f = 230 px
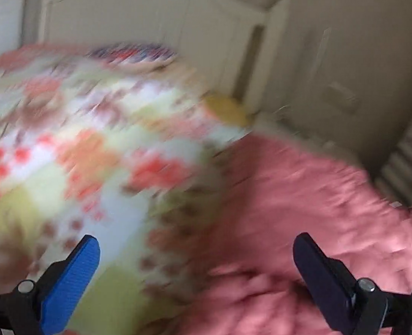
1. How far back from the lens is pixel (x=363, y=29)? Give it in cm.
68.3 centimeters
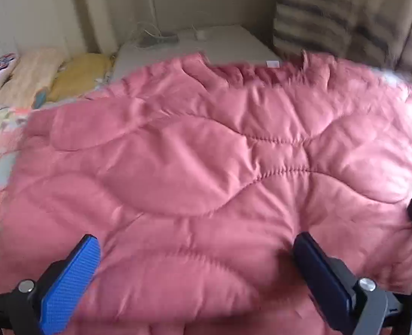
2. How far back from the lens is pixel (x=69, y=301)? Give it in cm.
6.8 centimeters
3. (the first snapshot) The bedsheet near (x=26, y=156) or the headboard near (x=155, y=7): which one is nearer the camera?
the bedsheet
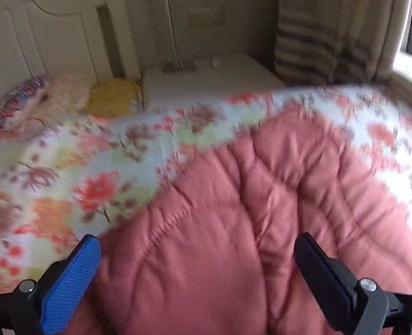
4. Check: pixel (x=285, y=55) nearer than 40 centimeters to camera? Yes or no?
no
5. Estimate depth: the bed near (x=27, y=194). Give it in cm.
27.3 centimeters
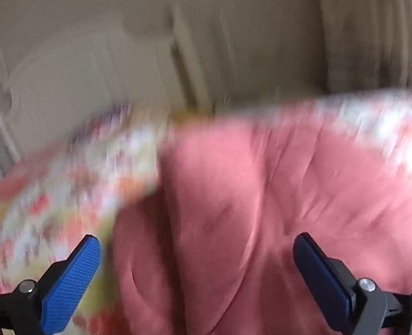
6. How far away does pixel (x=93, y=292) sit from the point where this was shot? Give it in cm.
24.0 centimeters
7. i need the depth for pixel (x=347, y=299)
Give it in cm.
6.5 centimeters
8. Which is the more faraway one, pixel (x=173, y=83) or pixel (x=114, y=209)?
pixel (x=173, y=83)
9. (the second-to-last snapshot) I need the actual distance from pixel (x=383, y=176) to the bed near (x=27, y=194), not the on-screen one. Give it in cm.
54.8 centimeters
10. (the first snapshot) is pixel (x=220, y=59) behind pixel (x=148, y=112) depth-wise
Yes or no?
yes
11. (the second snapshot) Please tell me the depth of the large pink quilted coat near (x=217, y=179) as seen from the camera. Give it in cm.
11.6 centimeters
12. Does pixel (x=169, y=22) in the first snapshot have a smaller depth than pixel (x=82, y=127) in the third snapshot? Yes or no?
no
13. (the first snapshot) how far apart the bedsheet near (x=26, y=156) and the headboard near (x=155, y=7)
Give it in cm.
102.9 centimeters
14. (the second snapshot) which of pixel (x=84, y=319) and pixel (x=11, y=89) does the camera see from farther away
pixel (x=11, y=89)
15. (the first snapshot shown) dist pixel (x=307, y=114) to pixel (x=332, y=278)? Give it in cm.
98.8 centimeters
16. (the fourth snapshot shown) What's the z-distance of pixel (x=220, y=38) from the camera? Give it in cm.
105.2 centimeters
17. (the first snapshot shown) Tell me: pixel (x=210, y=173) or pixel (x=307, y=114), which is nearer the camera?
pixel (x=210, y=173)
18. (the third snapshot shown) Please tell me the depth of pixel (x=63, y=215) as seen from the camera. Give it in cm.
27.9 centimeters
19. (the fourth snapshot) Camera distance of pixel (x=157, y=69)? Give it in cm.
112.3 centimeters
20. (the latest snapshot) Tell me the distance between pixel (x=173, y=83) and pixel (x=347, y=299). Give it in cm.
121.7 centimeters
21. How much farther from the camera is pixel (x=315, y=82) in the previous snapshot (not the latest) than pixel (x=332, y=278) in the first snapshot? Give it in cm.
75.2 centimeters
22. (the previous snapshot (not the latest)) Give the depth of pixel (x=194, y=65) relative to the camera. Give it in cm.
96.5 centimeters
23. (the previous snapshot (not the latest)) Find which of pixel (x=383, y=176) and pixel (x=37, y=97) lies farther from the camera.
pixel (x=37, y=97)
